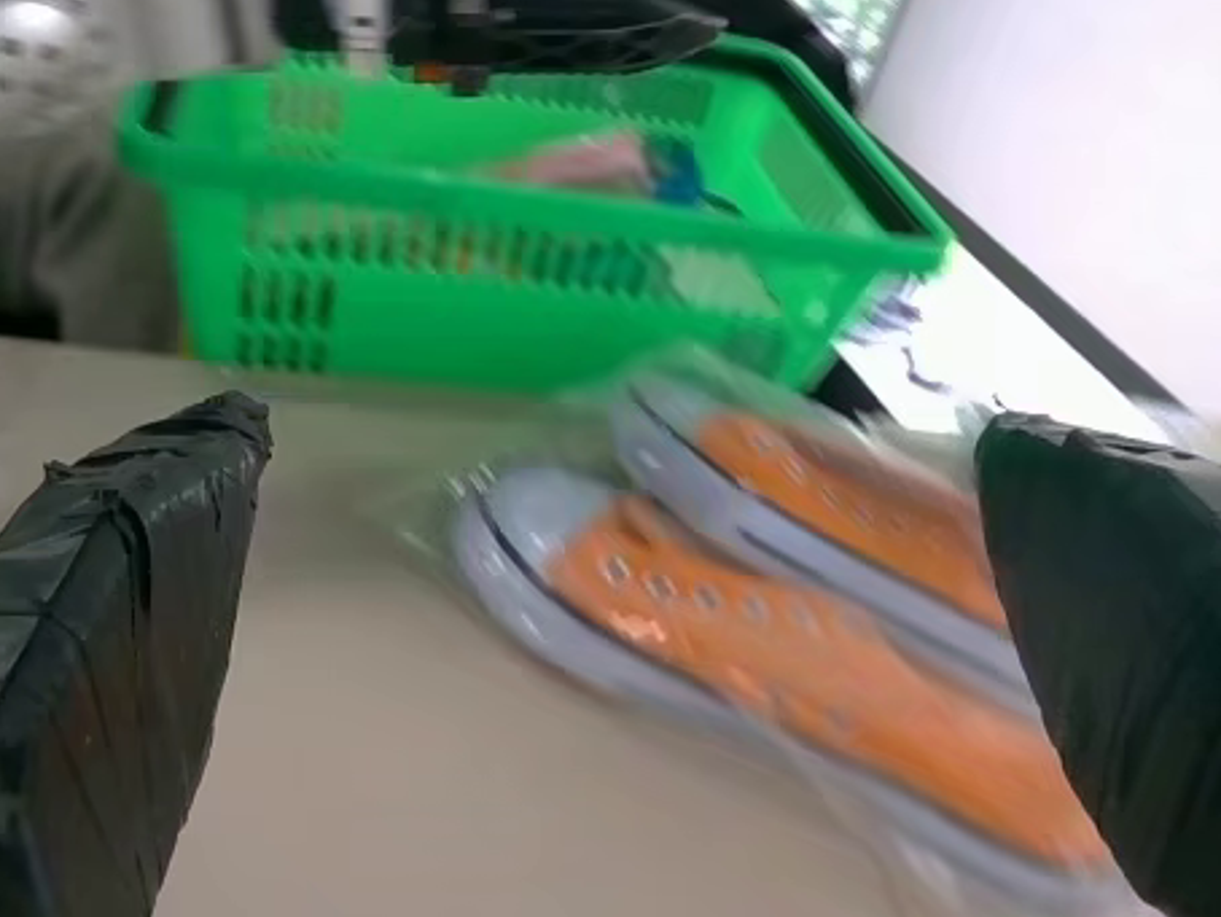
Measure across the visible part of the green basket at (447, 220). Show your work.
Physical size ≈ 36.1 cm
Edge pixels: (173, 229), (926, 206)
Size in pixels = √((926 − 173)² + (229 − 206)²) = 753 px
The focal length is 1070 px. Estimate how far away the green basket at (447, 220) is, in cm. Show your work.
Distance = focal length × physical size ÷ size in pixels = 1070 × 36.1 ÷ 753 = 51.3 cm
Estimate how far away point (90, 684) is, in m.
0.06
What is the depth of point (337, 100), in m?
0.69
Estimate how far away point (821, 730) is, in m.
0.36
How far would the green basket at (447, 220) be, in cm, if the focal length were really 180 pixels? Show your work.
Distance = focal length × physical size ÷ size in pixels = 180 × 36.1 ÷ 753 = 8.6 cm
